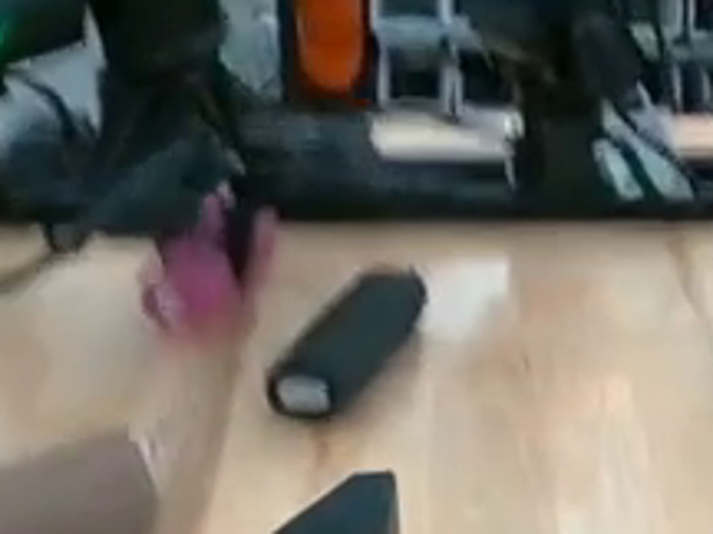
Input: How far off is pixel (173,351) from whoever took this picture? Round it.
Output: 55 centimetres, roughly.
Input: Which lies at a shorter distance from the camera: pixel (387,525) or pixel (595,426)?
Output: Pixel (387,525) is closest.
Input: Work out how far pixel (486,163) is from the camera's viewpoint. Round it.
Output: 70 centimetres, roughly.
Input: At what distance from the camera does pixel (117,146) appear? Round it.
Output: It's roughly 48 centimetres from the lens.
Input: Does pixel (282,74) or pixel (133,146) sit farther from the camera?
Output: Pixel (282,74) is farther.
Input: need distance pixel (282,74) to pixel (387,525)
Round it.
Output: That's roughly 282 centimetres.
